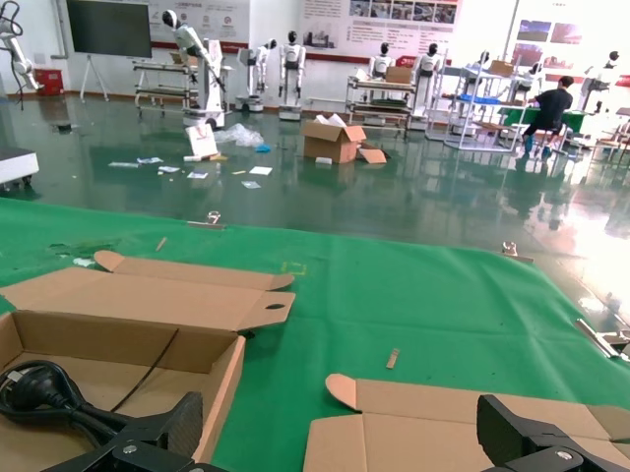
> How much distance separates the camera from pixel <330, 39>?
Roughly 577.8 cm.
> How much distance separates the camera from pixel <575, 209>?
Roughly 358.9 cm.
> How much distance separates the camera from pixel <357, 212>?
Roughly 301.7 cm.
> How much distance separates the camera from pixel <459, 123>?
Roughly 549.7 cm.
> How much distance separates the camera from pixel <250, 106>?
Roughly 612.2 cm.
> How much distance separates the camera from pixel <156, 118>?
Roughly 516.3 cm.
